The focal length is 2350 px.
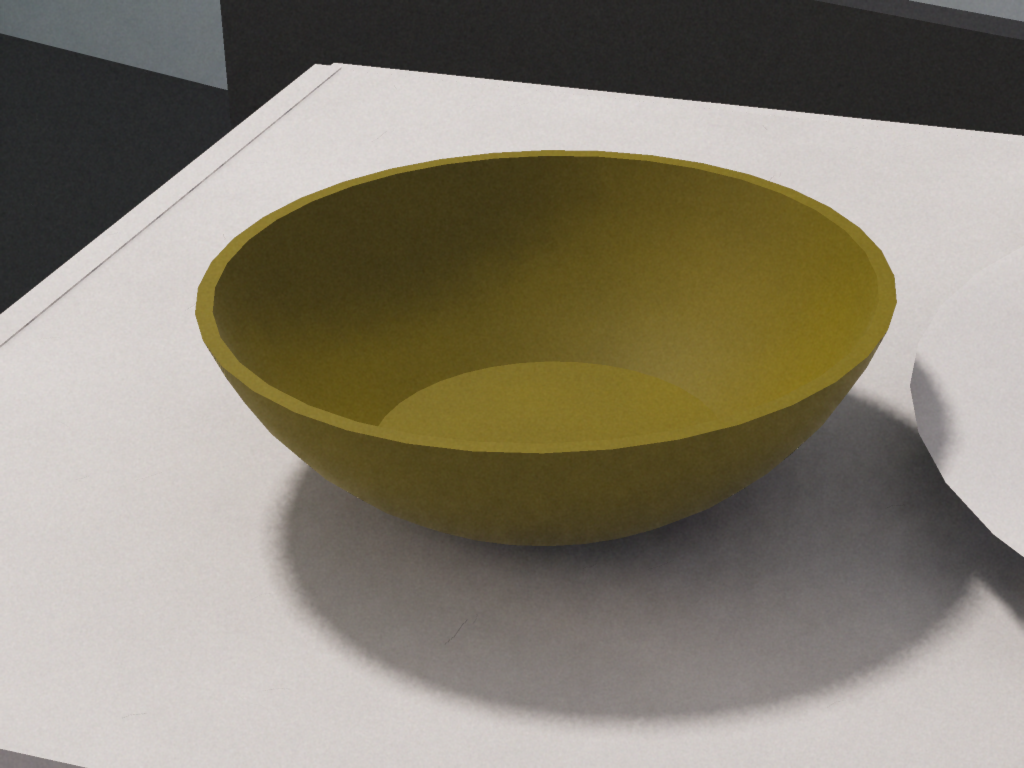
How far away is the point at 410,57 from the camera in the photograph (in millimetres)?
1114

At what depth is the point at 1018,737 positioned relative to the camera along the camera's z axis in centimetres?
34.5

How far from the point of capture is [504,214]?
45.5 centimetres

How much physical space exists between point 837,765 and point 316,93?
0.296 metres

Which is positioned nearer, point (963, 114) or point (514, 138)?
point (514, 138)

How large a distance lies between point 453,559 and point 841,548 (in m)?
0.065

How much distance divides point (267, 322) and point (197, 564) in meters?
0.050

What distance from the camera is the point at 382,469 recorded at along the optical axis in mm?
364

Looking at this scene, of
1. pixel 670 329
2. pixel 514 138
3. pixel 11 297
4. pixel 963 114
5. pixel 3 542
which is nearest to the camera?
pixel 3 542

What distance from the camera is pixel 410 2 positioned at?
110.1 centimetres

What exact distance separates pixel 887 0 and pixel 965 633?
635 mm

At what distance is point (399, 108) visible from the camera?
57.9cm

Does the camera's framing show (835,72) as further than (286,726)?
Yes

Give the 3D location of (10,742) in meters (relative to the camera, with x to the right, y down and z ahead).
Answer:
(-0.075, 0.054, 0.351)

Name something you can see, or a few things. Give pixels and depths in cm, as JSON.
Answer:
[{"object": "bowl", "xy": [546, 336], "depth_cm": 45.0}]

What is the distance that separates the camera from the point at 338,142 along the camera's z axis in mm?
560

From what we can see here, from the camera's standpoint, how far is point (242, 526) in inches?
15.93

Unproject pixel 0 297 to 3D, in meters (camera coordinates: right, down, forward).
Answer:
(-0.697, -0.118, 3.198)
